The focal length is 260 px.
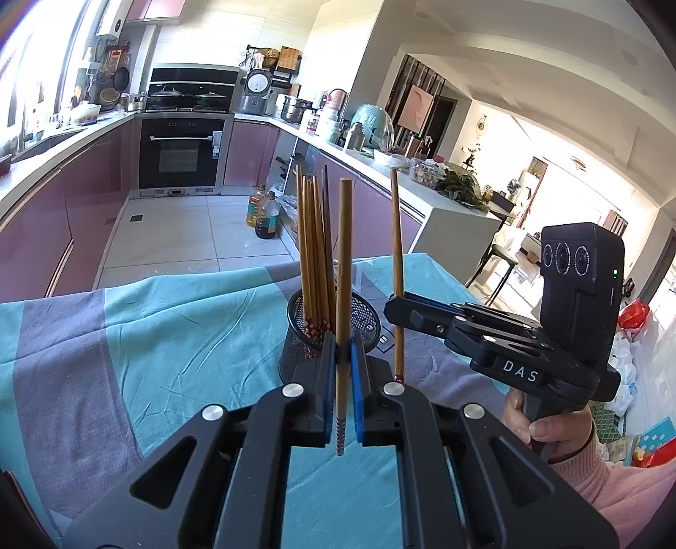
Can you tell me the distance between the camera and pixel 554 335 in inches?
5.32

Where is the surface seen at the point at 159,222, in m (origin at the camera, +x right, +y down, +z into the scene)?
(-1.350, -0.376, 1.570)

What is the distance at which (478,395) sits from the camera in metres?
0.31

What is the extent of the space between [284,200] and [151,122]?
1.36 m

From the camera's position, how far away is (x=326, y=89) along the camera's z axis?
173.7 centimetres

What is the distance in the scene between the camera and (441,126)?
12.085 feet

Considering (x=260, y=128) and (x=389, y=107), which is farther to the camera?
(x=389, y=107)

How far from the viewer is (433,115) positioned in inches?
136.75

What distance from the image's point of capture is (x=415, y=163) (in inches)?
39.79

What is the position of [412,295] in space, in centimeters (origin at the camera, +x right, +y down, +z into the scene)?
(4.9, 1.5, 17.2)

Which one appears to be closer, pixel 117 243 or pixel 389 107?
pixel 117 243

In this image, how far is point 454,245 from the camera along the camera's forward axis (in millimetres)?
965

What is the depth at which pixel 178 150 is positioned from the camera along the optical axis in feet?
5.55

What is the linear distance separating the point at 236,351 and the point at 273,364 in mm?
45

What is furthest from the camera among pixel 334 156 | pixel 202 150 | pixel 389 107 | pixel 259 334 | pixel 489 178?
pixel 489 178

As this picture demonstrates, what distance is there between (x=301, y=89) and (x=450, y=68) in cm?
235.6

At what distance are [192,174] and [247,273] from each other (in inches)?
83.18
